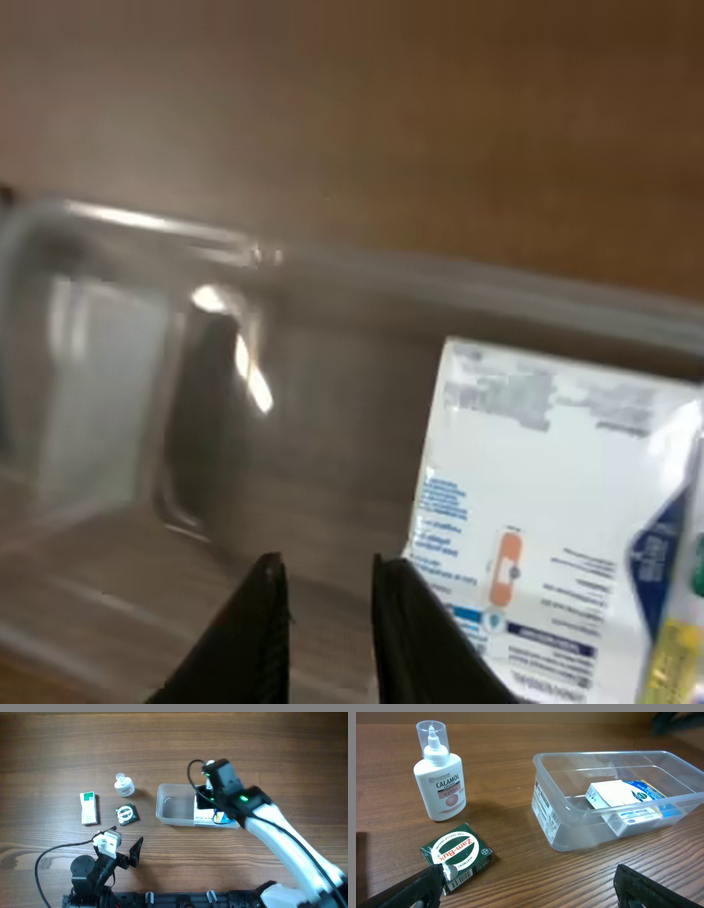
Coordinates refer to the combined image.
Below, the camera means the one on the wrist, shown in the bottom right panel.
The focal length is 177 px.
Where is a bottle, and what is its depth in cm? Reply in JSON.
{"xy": [438, 777], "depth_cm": 21.9}
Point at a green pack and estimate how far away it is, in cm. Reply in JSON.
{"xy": [457, 854], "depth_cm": 21.1}
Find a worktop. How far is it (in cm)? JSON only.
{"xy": [508, 744], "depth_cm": 49.0}
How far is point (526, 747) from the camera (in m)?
0.494
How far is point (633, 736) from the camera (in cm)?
72.1
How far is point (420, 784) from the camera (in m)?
0.218
